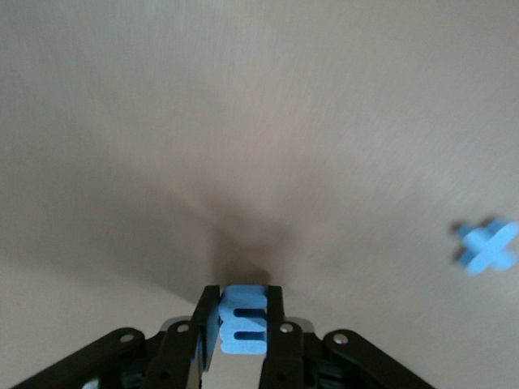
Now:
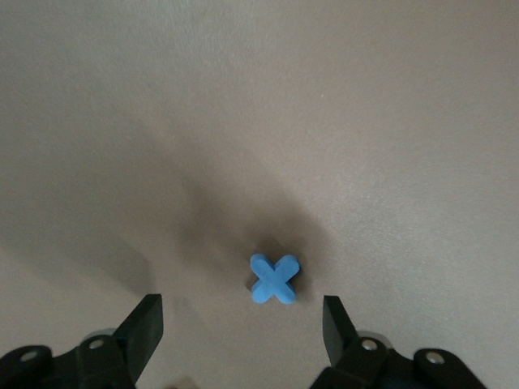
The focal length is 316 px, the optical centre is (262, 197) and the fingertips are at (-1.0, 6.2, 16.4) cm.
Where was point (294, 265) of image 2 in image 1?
[512, 228]
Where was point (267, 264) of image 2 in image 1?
[483, 235]
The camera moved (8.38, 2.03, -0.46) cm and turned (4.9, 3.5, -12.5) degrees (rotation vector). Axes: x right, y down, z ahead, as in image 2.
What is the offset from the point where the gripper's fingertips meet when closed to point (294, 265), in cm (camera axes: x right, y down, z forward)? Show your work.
Same point in image 1: (512, 228)
Lens distortion: small
With the camera's turn undone = (512, 228) rotated by (-4.9, -3.5, 12.5) degrees = (471, 304)
Disparity in x = 471 − 294 = 177 px
Pixels from centre = 471 − 262 = 209 px
Depth = (focal length × move right − pixels from centre × move ahead) / disparity = (316 × 8.38 − 209 × (-0.46)) / 177 = (2648.08 − (-96.14)) / 177 = 2744.22 / 177 = 15.5 cm
Right of the camera = (x − centre x) × depth / focal length = (294 − 262) × 15.5 / 316 = 1.6 cm
Down from the camera = (y − centre y) × depth / focal length = (265 − 197) × 15.5 / 316 = 3.3 cm
Offset = (right, down, depth) − fingertips = (1.6, 3.3, 15.5) − (-1.0, 6.2, 16.4) = (2.6, -2.9, -0.9) cm
Between the fingers? no
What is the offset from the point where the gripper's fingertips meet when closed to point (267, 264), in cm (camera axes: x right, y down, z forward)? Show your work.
Same point in image 1: (483, 235)
Lens distortion: small
With the camera's turn undone = (483, 235) rotated by (-4.9, -3.5, 12.5) degrees = (444, 305)
Disparity in x = 444 − 267 = 177 px
Pixels from centre = 444 − 262 = 182 px
Depth = (focal length × move right − pixels from centre × move ahead) / disparity = (316 × 8.38 − 182 × (-0.46)) / 177 = (2648.08 − (-83.72)) / 177 = 2731.8 / 177 = 15.4 cm
Right of the camera = (x − centre x) × depth / focal length = (267 − 262) × 15.4 / 316 = 0.2 cm
Down from the camera = (y − centre y) × depth / focal length = (264 − 197) × 15.4 / 316 = 3.3 cm
Offset = (right, down, depth) − fingertips = (0.2, 3.3, 15.4) − (-1.0, 6.2, 16.4) = (1.2, -2.9, -1.0) cm
Between the fingers? no
